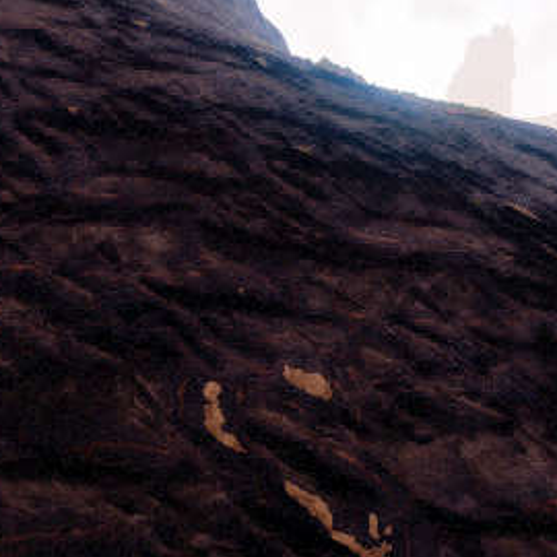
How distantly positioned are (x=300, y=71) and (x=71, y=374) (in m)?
8.08

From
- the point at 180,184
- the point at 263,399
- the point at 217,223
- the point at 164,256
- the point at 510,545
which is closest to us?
the point at 510,545

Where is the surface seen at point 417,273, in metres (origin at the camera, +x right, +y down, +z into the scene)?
(1.39, -0.11, 6.88)

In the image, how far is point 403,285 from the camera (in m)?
6.65

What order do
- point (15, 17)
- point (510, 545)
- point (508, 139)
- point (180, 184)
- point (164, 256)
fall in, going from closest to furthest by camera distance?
1. point (510, 545)
2. point (164, 256)
3. point (180, 184)
4. point (15, 17)
5. point (508, 139)

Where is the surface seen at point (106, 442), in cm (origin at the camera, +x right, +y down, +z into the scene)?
(-112, 102, 438)

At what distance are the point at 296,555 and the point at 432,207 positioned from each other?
200 inches

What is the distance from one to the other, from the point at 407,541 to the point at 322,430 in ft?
3.05

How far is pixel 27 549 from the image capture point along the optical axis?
3.65 meters

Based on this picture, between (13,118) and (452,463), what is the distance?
6.02m

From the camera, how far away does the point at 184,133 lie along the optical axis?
26.7 feet

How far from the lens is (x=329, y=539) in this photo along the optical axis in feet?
13.5

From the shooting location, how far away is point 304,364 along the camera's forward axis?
17.9ft

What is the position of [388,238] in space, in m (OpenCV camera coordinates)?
(1.18, -0.49, 7.26)

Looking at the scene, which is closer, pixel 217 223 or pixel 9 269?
pixel 9 269

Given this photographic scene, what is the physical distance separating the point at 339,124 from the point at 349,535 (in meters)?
6.48

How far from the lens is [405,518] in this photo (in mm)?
4390

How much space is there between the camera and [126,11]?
1160cm

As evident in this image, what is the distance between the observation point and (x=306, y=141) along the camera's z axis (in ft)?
28.5

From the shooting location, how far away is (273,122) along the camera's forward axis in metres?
8.93

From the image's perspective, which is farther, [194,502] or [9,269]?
[9,269]

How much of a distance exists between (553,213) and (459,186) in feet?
5.13

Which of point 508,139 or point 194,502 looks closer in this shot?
point 194,502
